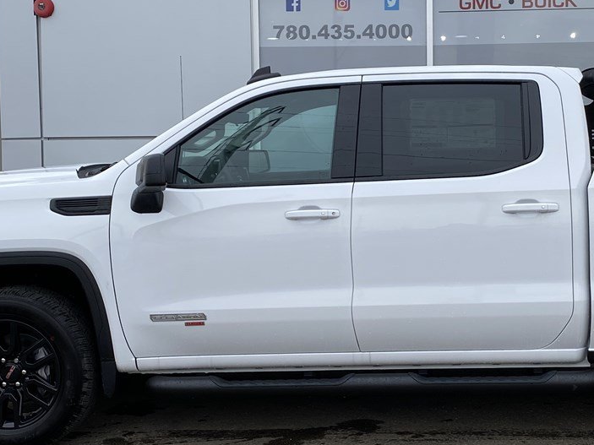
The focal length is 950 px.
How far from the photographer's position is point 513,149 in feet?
15.7

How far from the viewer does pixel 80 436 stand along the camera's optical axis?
5575mm

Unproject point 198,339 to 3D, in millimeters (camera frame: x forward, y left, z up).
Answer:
(4935, 492, -590)

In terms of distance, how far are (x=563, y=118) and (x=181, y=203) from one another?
2.00 meters

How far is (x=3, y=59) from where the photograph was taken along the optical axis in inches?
370

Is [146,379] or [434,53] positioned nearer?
[146,379]

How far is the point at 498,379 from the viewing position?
4779mm

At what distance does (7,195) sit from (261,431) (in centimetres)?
190

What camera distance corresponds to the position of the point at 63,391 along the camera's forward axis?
508cm

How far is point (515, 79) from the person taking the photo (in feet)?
16.2

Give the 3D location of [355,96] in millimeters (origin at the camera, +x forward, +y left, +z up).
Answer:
(5026, -312, 666)

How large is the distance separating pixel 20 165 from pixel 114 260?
15.9 ft

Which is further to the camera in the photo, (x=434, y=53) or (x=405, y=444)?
(x=434, y=53)

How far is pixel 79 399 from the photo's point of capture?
5083 millimetres

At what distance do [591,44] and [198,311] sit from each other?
535 cm

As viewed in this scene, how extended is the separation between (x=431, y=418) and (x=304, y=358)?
3.91 feet

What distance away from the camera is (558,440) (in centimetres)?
515

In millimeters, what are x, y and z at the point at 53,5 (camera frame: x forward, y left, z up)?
(9249, 2272, 2052)

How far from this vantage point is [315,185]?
4.87 m

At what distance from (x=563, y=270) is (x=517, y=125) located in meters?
0.79
